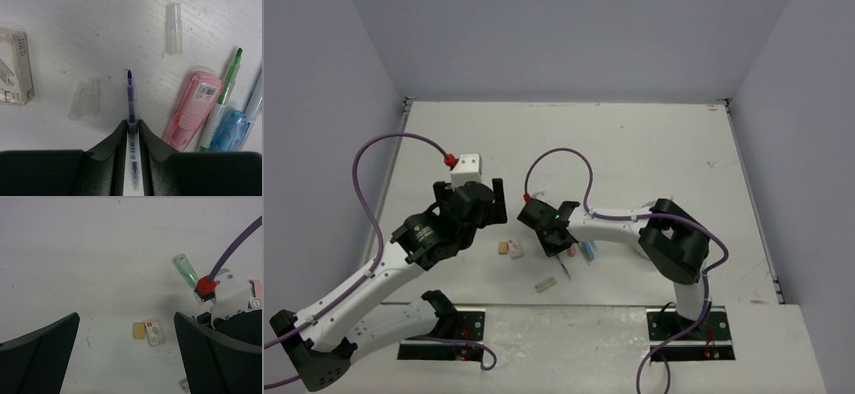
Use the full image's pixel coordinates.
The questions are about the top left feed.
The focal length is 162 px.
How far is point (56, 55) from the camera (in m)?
0.12
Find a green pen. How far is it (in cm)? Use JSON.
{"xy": [223, 102], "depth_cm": 13.3}
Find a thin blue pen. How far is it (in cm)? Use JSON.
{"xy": [129, 94], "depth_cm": 13.3}
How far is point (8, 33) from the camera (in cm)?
10.2
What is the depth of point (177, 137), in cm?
14.8
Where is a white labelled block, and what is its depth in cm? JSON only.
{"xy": [15, 67], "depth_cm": 11.0}
